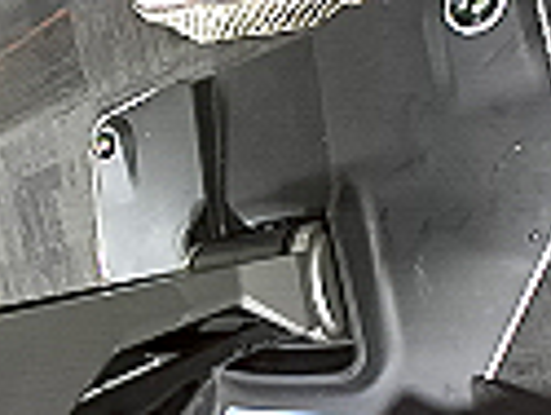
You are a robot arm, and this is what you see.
the spot at pixel <134, 320> further from lens than the spot at pixel <354, 386>
Yes or no?
No.
What is the distance between the spot at pixel <359, 253> and the spot at pixel <359, 33>, measured point to point? Reply in plain English.
In the real scene, the spot at pixel <359, 253> and the spot at pixel <359, 33> are separated by 253 millimeters, point to point.
Give an estimate of the distance between the spot at pixel <517, 222> and the spot at pixel <15, 169>. Reply in plain English.
The segment joining the spot at pixel <517, 222> and the spot at pixel <15, 169> has a length of 1354 millimeters.
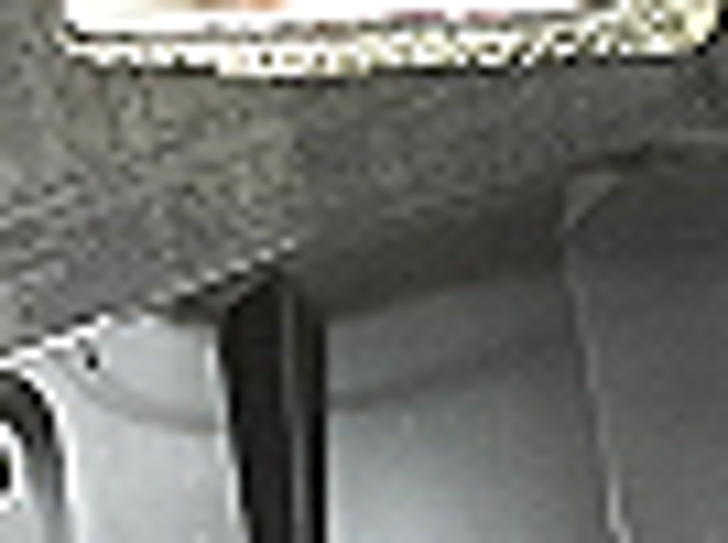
the spot at pixel <679, 38> further from lens than the spot at pixel <559, 504>
Yes or no?
Yes.
What is the distance between the spot at pixel <461, 103> and the spot at pixel <613, 320>, measured point to point? Reply in plain English.
In the real scene, the spot at pixel <461, 103> and the spot at pixel <613, 320> are separated by 360 millimeters, point to point.
Give an estimate of the distance between the spot at pixel <114, 103> and the spot at pixel <461, 233>. Reply in plain English.
The segment joining the spot at pixel <114, 103> and the spot at pixel <461, 233> has a length of 514 millimeters.
